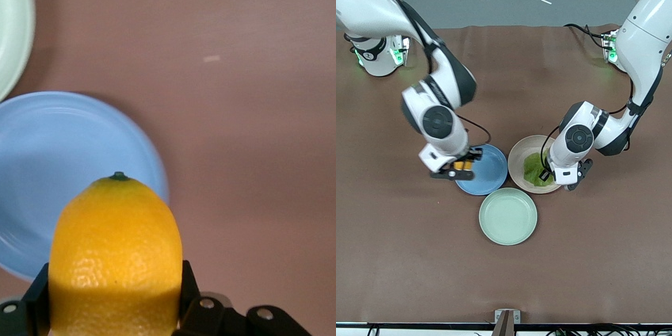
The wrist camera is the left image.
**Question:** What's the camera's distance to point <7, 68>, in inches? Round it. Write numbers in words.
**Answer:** Nine inches

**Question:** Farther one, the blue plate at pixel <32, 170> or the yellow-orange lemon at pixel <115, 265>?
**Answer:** The blue plate

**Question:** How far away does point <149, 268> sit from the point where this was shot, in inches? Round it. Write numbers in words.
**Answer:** Four inches

